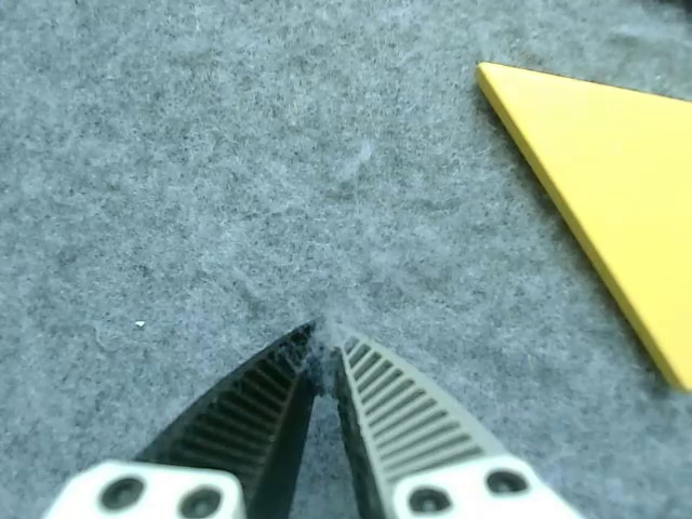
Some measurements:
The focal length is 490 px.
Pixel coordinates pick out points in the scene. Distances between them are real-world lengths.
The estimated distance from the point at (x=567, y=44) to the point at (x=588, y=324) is 7.6 centimetres.
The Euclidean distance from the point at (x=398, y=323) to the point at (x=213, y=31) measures 10.7 centimetres.
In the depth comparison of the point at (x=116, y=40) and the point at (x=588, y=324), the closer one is the point at (x=588, y=324).
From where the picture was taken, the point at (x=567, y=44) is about 13.4 centimetres away.
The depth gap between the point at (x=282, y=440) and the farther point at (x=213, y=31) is 6.0 centimetres.
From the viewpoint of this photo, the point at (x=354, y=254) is 13.9 centimetres away.
